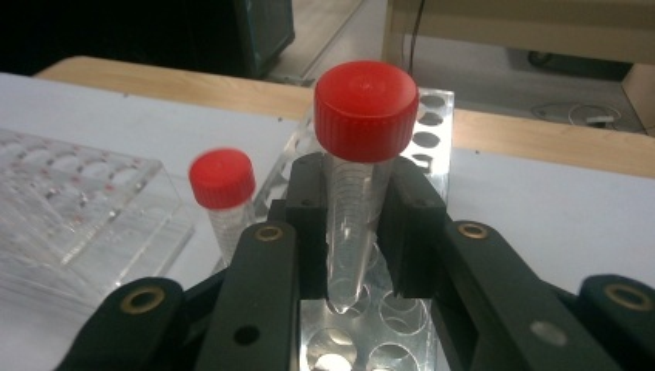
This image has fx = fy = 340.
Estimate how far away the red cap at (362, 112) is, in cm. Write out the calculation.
Actual span ≈ 1.9 cm
Edge pixels: (315, 112), (416, 112)
Span in pixels = 416 - 315 = 101 px
Depth = focal length * actual span / span in pixels = 340 * 1.9 / 101 = 6.4 cm
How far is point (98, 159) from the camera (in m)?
0.213
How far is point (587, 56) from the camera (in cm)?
124.2
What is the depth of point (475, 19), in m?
1.257
